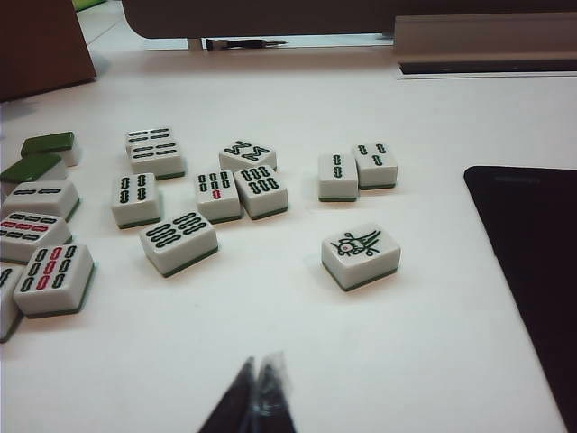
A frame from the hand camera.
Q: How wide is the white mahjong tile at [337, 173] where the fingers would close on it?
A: ~0.032 m
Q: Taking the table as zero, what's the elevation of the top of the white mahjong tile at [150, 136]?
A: ~0.023 m
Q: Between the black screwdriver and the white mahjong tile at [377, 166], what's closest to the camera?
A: The white mahjong tile
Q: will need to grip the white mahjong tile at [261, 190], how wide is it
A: ~0.036 m
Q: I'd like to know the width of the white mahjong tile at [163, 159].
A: ~0.044 m
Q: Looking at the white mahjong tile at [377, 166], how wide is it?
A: ~0.033 m
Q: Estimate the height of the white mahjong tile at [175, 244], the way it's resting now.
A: ~0.023 m
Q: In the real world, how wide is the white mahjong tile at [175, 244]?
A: ~0.046 m
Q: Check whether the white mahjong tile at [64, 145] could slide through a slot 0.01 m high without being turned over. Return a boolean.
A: False
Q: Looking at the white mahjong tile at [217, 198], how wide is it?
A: ~0.032 m
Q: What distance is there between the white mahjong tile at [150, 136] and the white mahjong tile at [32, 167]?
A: ~0.103 m
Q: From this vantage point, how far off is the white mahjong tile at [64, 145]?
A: ~0.391 m
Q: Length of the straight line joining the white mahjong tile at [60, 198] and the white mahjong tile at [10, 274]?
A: ~0.083 m
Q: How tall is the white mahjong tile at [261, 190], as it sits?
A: ~0.023 m
